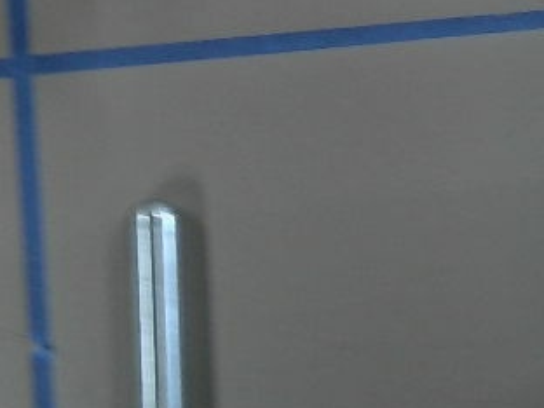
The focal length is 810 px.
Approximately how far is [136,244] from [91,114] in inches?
2.67

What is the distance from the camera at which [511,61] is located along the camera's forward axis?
1.280 feet

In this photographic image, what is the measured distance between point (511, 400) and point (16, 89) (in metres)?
0.28

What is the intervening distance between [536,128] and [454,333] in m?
0.11

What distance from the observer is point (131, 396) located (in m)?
0.40

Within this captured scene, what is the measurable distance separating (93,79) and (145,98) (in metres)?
0.03

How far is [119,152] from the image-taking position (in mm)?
400

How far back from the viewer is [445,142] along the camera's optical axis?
1.290ft

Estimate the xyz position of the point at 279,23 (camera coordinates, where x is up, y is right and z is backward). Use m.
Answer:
(0.088, 0.004, -0.395)

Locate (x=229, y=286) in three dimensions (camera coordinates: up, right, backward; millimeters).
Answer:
(-40, -20, -400)

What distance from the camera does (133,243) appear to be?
401 millimetres

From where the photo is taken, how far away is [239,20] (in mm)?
395

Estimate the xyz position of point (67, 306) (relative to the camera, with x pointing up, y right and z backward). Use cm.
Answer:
(-4.8, -9.8, -40.4)

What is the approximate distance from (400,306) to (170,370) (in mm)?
113

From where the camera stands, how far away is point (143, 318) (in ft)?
1.28

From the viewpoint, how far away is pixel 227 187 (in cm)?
39.9

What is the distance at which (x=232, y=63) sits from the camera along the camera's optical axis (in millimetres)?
396

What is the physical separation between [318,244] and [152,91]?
0.360 ft
